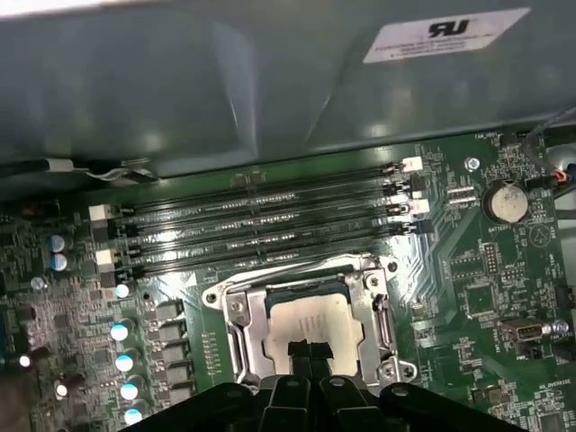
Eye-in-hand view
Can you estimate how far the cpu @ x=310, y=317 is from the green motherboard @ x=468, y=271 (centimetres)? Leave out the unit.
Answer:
9.0
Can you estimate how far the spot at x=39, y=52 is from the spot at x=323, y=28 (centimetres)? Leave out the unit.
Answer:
5.4
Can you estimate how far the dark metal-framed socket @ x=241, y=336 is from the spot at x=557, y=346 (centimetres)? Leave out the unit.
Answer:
17.2
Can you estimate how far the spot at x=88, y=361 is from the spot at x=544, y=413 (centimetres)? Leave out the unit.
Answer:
24.4
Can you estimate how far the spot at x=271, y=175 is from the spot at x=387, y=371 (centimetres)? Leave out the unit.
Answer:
11.7
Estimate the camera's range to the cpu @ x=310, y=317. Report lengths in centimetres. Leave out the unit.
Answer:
17.7
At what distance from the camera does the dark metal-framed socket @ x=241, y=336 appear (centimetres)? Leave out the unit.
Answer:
17.8
